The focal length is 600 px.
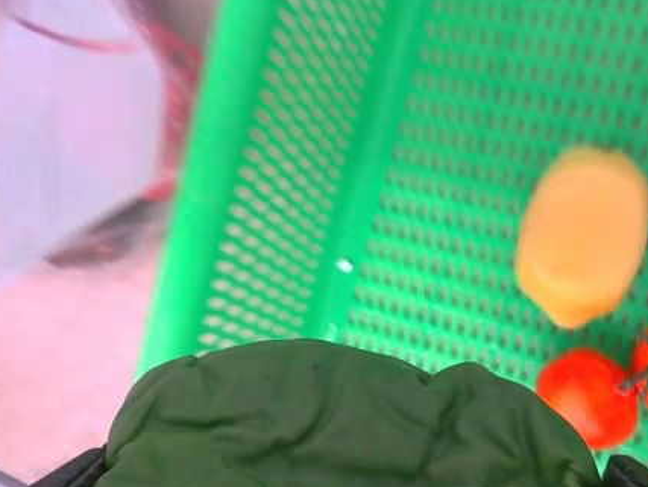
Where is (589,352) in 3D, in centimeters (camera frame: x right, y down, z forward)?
(10.9, 4.5, 23.7)

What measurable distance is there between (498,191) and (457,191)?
0.019 metres

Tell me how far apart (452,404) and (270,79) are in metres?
0.162

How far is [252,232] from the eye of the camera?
0.239 meters

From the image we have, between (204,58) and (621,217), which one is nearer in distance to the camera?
(621,217)

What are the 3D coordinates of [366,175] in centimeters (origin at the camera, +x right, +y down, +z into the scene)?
(2.1, -3.2, 28.7)

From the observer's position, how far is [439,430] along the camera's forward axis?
0.302 feet

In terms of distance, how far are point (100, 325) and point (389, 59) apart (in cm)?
21.8

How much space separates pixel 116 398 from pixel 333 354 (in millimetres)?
282

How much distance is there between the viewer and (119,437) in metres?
0.094

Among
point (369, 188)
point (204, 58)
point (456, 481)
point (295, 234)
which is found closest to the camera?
point (456, 481)

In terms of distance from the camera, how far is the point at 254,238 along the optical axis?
241 millimetres

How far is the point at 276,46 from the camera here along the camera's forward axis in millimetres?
224

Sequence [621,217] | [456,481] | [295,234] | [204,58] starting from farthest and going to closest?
[204,58] > [295,234] > [621,217] > [456,481]

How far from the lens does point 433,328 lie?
11.03 inches

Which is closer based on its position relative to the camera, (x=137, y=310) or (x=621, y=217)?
(x=621, y=217)

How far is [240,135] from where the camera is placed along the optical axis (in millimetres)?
220

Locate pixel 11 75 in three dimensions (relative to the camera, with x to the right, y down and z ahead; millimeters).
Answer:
(-183, -98, 364)

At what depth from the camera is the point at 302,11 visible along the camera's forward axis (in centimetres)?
23.1

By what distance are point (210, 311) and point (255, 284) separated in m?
0.026

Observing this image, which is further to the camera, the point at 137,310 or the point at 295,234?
the point at 137,310

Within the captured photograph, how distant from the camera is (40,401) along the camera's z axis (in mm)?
364

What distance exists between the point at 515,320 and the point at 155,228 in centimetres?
19.8
